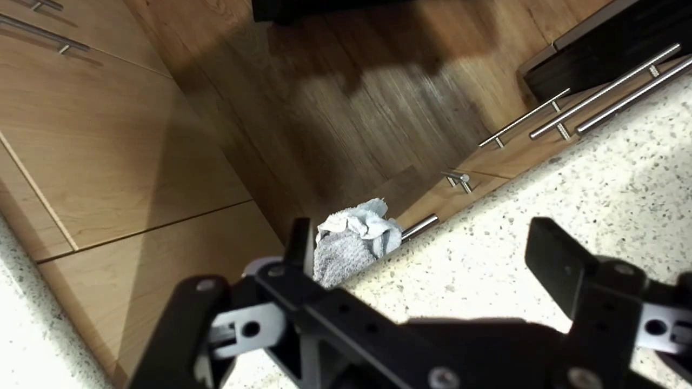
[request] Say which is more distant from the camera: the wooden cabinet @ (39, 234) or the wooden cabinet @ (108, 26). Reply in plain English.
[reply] Comparing the wooden cabinet @ (39, 234) with the wooden cabinet @ (108, 26), the object at greater depth is the wooden cabinet @ (108, 26).
